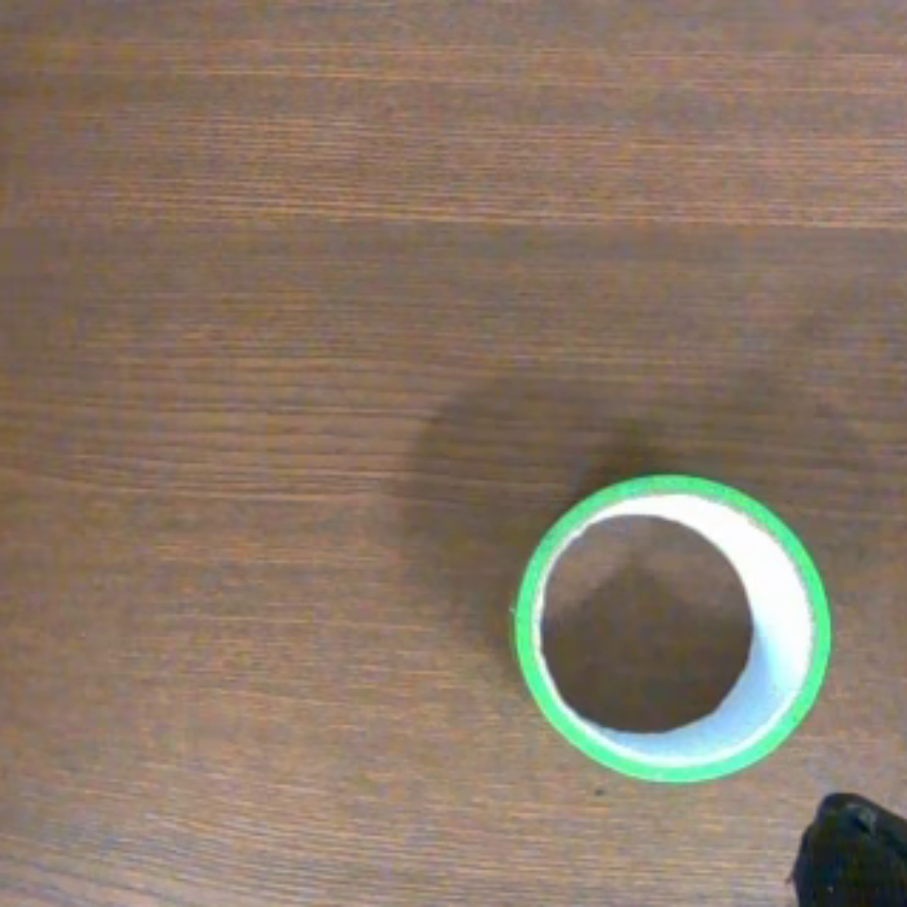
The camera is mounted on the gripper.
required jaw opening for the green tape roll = 89 millimetres
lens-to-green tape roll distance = 272 millimetres
